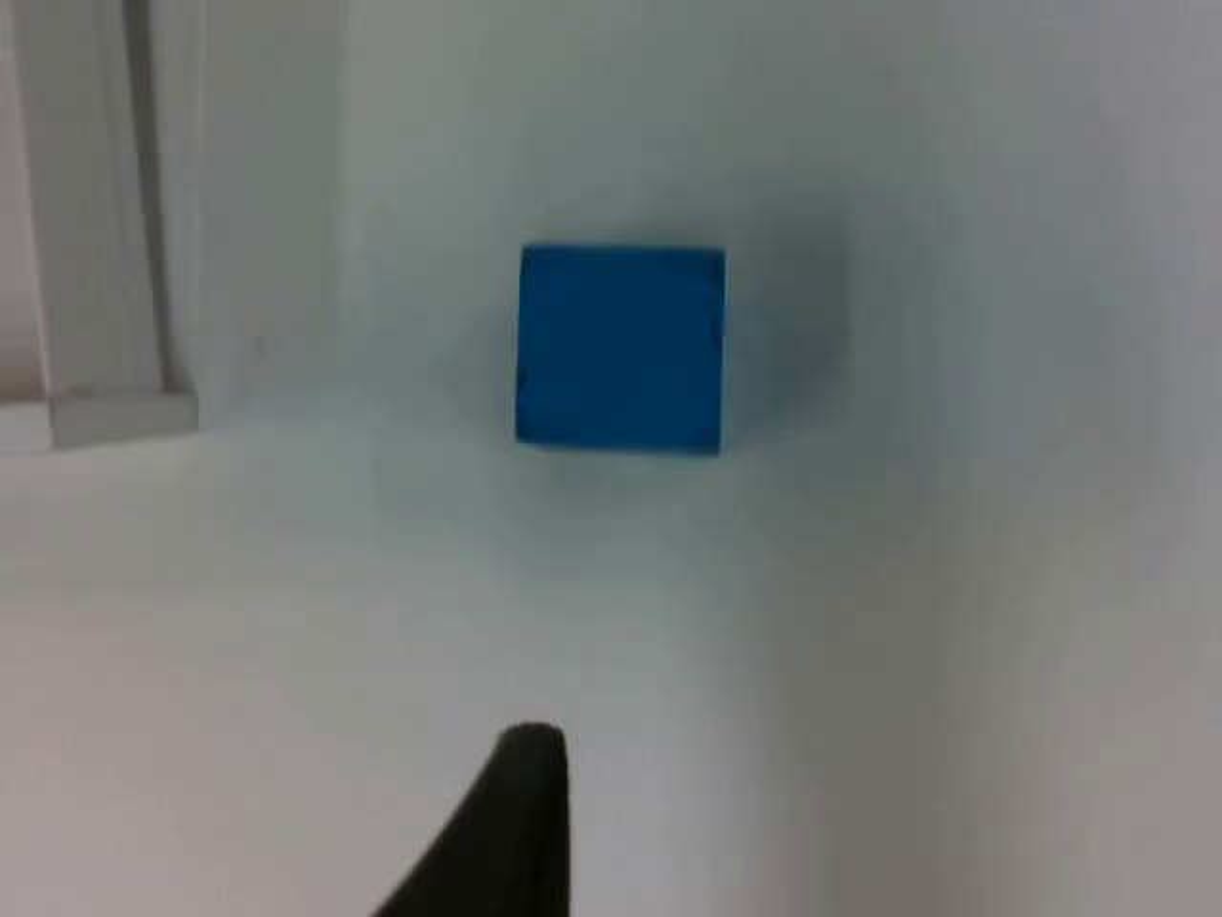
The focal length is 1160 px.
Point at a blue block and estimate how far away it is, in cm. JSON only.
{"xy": [621, 348], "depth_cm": 27.8}
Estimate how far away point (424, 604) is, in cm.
33.2
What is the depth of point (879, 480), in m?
0.32
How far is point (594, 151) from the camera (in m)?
0.33
